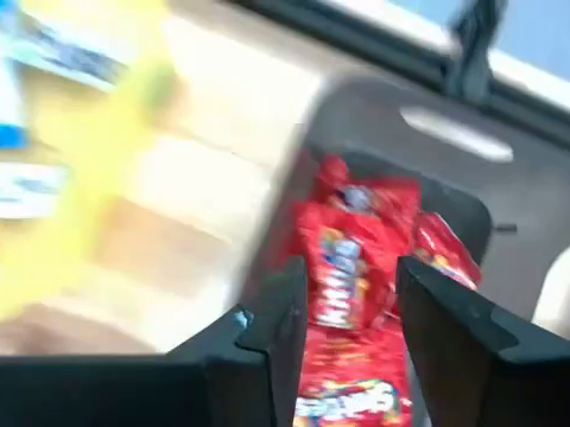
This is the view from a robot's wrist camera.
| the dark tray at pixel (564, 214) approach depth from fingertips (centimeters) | 13.9 |
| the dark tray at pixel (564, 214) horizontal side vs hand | right |
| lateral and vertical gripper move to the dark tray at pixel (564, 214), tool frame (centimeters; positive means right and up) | 14.7, -3.5 |
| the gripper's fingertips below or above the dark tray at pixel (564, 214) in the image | below |
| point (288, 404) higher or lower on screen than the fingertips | lower |
